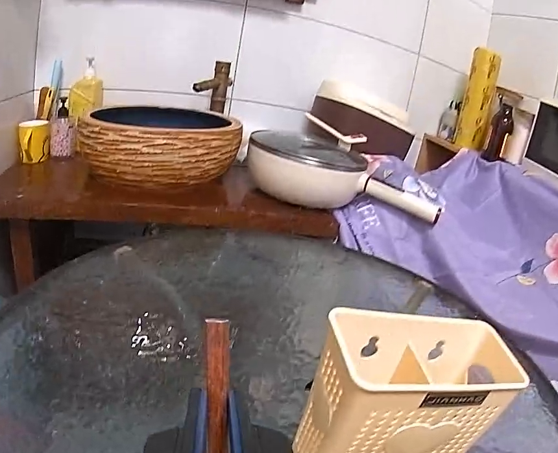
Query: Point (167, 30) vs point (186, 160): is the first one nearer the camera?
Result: No.
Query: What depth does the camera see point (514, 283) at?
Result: 31.0 in.
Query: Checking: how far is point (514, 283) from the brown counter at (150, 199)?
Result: 32.2 in.
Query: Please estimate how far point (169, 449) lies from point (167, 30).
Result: 46.2 in.
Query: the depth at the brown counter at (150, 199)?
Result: 30.7 in.
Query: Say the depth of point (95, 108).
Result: 35.5 in.
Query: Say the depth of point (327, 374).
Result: 9.5 in.
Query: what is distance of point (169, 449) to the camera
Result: 3.0 in.
